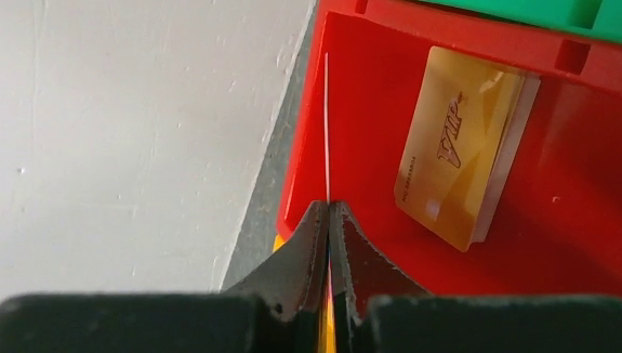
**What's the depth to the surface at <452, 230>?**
approx. 21.6 centimetres

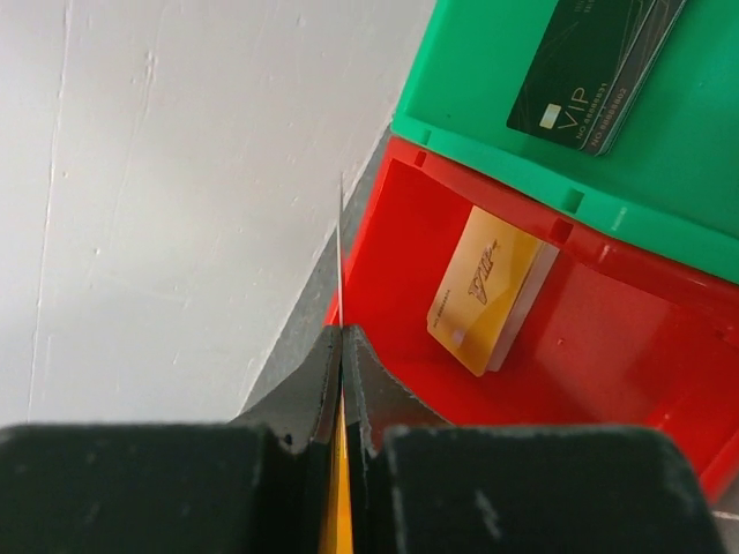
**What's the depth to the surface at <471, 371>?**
approx. 27.0 centimetres

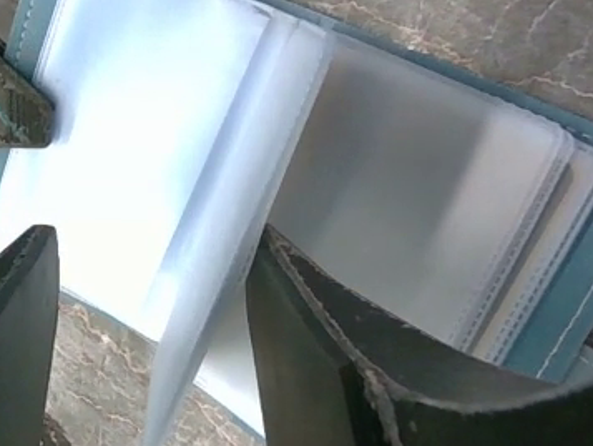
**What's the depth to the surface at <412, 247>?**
approx. 16.2 centimetres

